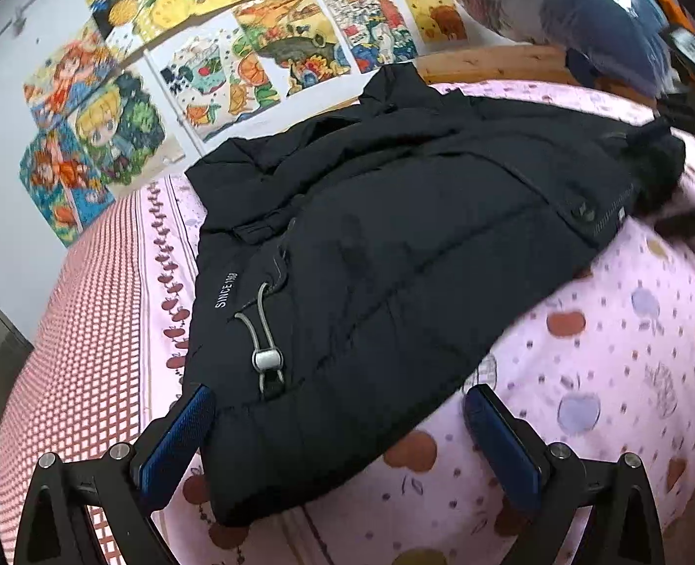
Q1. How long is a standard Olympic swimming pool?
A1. A standard Olympic swimming pool is 50 metres long.

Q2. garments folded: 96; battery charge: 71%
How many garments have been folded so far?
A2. So far, 96 garments have been folded.

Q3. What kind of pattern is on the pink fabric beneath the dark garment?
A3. Scattered fruit-like shapes and small sprigs

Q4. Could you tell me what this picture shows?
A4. A black garment with a drawcord lies spread out on pink patterned fabric, with a gripper's fingers in the foreground and colourful drawings on the wall behind.

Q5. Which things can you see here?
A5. There is a black garment, a pink patterned cloth, a checked fabric, colourful pictures on the wall and dark gripper fingers.

Q6. Now find how far the point near column 79, row 312 is from the point near column 270, row 334.
A6. 0.285 metres

Q7. Report the depth value at the bed near column 590, row 352.
A7. 0.096 metres

